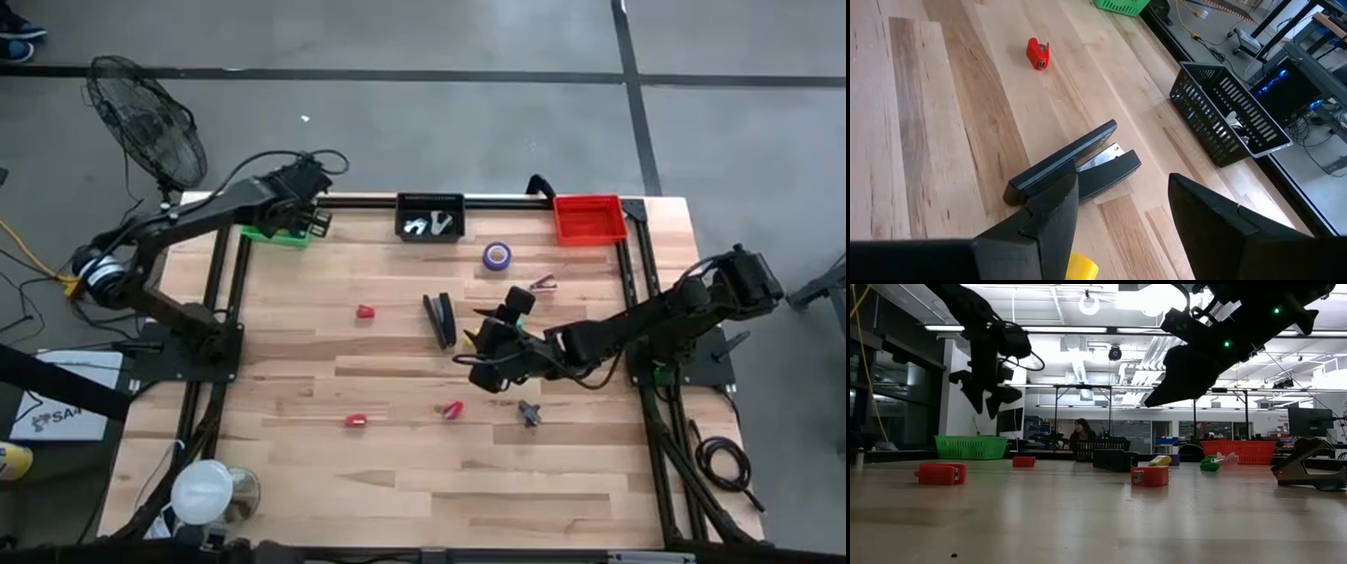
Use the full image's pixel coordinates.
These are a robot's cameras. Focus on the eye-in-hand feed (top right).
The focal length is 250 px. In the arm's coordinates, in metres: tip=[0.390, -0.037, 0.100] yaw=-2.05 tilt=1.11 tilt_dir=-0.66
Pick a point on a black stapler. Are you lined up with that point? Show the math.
Black stapler: pixel (1071, 162)
Going straight down, the gripper lands at: (1067, 258)
Error right in the image ≈ -0.011 m
Error up in the image ≈ 0.064 m
Image right, in the arm's axes = (cos(yaw), sin(yaw)) = (cos(-2.05), sin(-2.05)) = (-0.461, -0.887)
Image up, in the arm's axes = (-sin(yaw), cos(yaw)) = (0.887, -0.461)
Move = error right * image right + error up * image up = -0.011 * (-0.461, -0.887) + 0.064 * (0.887, -0.461) = (0.062, -0.020) m
New position = tip + move = (0.390, -0.037) + (0.062, -0.020) = (0.452, -0.057) m
Distance to move = sqrt(0.062^2 + (-0.020)^2) = 0.065 m
Lined up (within 0.02 m)? 0.065 >= 0.02, so no
